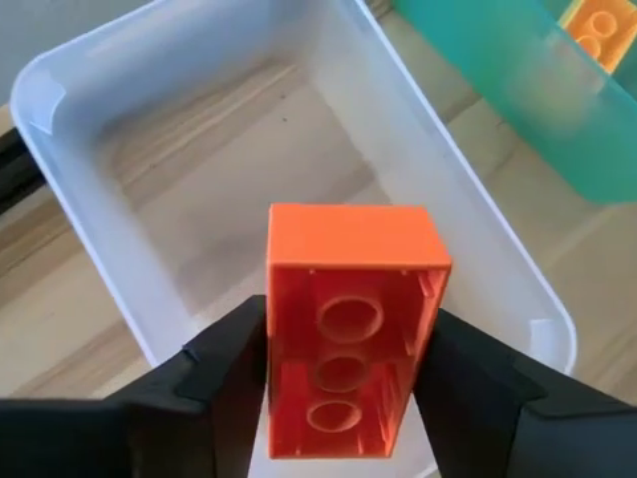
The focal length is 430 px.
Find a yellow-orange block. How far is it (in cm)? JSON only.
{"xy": [601, 21], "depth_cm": 20.8}
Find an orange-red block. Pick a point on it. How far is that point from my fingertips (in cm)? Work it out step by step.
Where the fingertips would meet: at (342, 318), depth ≈ 11.0 cm
Orange-red block: at (357, 256), depth ≈ 7.6 cm
Forward = object depth - fingertip depth = 7.6 - 11.0 = -3.4 cm
Right of the fingertips ≈ 0.0 cm
Down from the fingertips ≈ -1.7 cm
Distance = √(forward² + right² + down²) = √((-3.4)² + 0.0² + (-1.7)²) = 3.8 cm
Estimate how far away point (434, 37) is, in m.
0.219
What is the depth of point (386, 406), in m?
0.098
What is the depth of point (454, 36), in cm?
20.6
